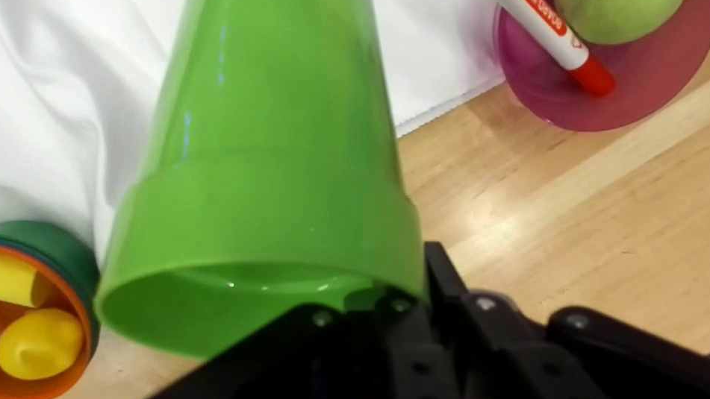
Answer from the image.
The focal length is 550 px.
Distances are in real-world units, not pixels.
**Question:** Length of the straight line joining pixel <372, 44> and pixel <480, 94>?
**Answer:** 21.4 centimetres

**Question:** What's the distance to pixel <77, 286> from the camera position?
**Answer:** 32.7 centimetres

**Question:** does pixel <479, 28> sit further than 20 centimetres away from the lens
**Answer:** yes

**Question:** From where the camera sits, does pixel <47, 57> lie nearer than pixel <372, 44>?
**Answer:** no

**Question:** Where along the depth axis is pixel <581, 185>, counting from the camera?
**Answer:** 39.5 centimetres

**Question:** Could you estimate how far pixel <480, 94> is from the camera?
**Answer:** 36.9 centimetres

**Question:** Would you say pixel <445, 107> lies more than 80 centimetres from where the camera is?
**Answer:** no

